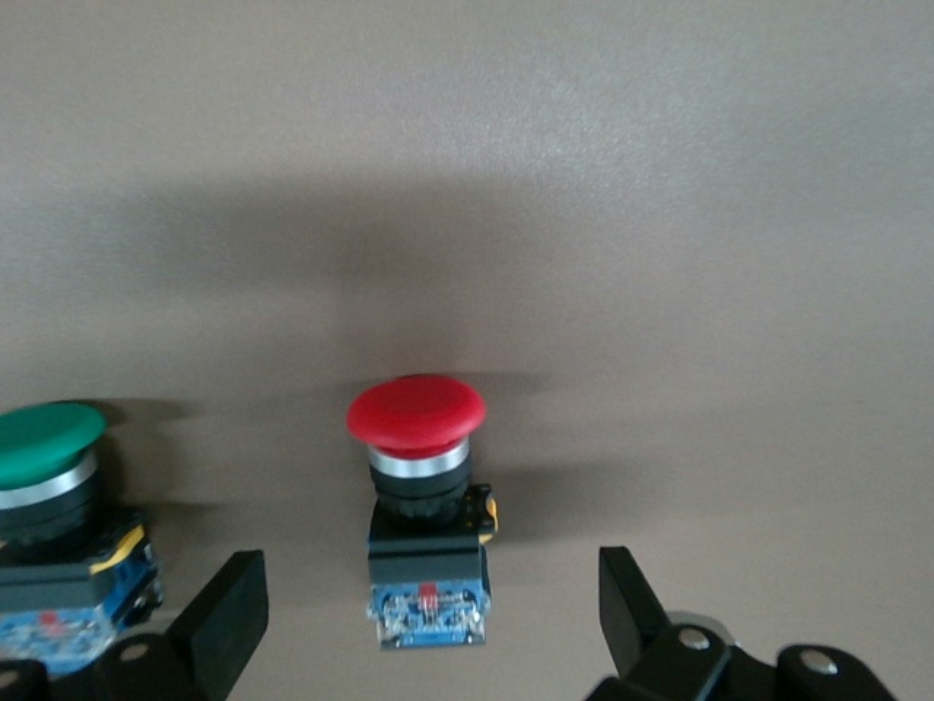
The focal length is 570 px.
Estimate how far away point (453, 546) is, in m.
0.168
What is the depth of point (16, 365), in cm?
17.6
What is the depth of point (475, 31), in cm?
15.3
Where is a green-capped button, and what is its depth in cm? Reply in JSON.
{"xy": [44, 437], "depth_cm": 16.4}
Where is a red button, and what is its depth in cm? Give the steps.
Position in the image: (413, 416)
Endpoints: (348, 416), (483, 416)
Span in pixels = 483 - 348 = 135 px
Real span ≈ 3.9 cm
Depth = focal length × real span / span in pixels = 570 × 3.9 / 135 = 16.5 cm
